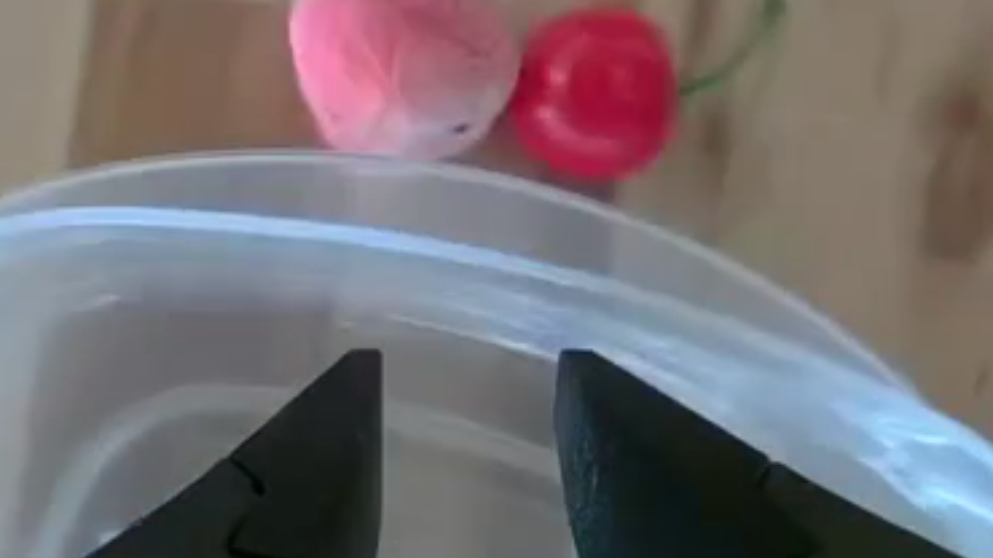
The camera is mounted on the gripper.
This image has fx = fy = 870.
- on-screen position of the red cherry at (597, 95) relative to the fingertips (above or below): Above.
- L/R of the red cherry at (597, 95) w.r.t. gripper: Right.
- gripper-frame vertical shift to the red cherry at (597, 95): 0.03 meters up.
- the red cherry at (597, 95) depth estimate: 0.13 meters.
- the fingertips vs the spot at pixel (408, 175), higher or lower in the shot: Lower.
